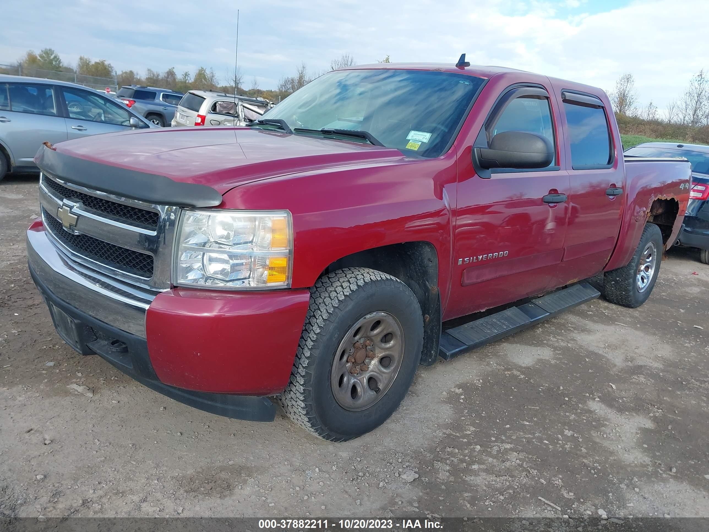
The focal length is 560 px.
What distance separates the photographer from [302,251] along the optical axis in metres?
2.23

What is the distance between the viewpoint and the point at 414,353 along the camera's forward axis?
2916mm

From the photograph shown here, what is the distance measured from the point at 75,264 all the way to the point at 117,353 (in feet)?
1.56

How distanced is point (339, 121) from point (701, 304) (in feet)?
15.6

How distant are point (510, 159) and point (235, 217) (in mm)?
1585

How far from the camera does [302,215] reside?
2.22 meters

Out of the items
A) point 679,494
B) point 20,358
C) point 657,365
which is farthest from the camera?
point 657,365

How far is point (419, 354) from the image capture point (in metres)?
2.97

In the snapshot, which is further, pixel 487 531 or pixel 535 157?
pixel 535 157

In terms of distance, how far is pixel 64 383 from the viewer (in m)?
3.00

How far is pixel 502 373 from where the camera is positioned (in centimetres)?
373

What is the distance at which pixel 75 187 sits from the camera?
98.2 inches

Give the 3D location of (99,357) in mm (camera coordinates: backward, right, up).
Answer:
(-3219, -1469, -526)

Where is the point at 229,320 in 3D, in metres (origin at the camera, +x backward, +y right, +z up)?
(-2.09, -0.47, -0.20)

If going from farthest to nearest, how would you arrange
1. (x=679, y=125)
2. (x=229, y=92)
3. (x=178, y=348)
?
(x=679, y=125) > (x=229, y=92) > (x=178, y=348)

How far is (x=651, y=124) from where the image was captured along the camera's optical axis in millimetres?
36250

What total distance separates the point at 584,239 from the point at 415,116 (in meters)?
1.69

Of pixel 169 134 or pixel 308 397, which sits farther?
pixel 169 134

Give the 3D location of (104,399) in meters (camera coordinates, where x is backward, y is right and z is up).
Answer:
(-2.89, -1.30, -0.69)

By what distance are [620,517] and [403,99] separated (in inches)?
95.6

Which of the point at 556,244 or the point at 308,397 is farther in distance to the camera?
the point at 556,244

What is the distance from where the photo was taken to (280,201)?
2.18 m

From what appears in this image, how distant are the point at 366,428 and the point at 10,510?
1514 millimetres
